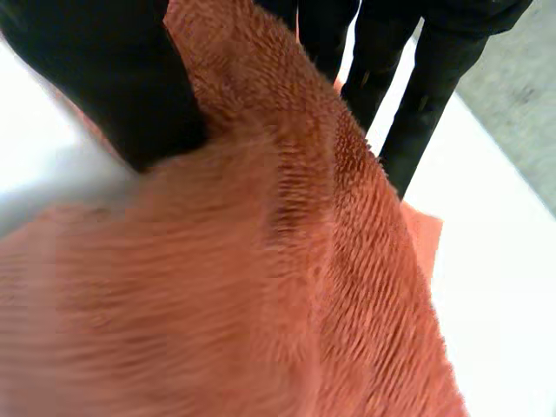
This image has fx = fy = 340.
What's the camera's distance to the point at (518, 51)? [millimeters] Roughly is fine. Just the number.
=> 506
camera to the point at (553, 144) distance pls
[millimeters] Roughly is fine. Just the number.
=> 502
Need depth of the point at (499, 49) from the camera. [millimeters] Roughly is fine. Just the number.
=> 519
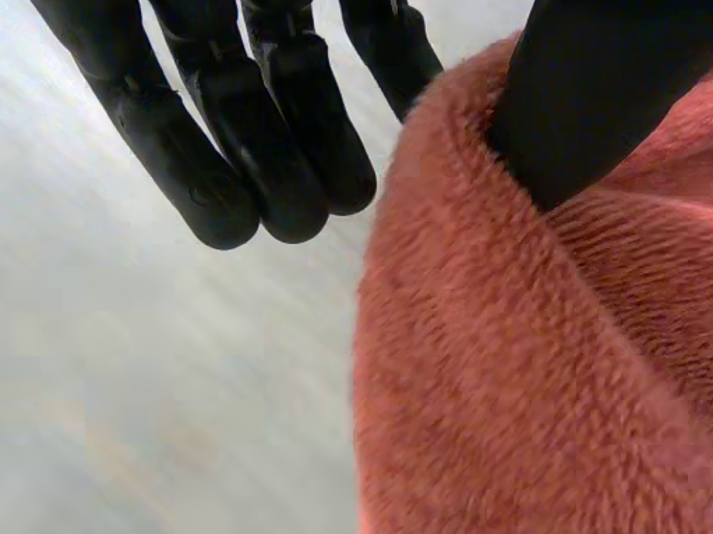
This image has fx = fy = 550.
What's the camera's distance to the point at (349, 248)? [millimeters] Roughly is fine. Just the number.
=> 567
camera to the point at (53, 365) distance pls
[millimeters] Roughly is fine. Just the number.
=> 512
Need depth of the point at (175, 526) from the camera. [millimeters] Roughly is fine. Just the number.
=> 485
